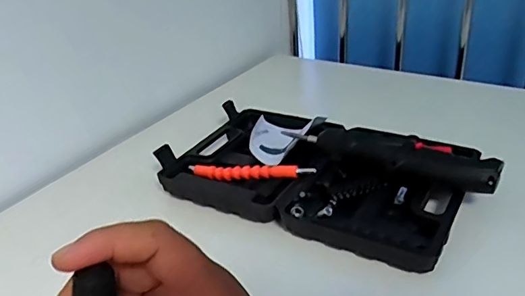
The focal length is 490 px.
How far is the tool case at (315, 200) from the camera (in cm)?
58.3
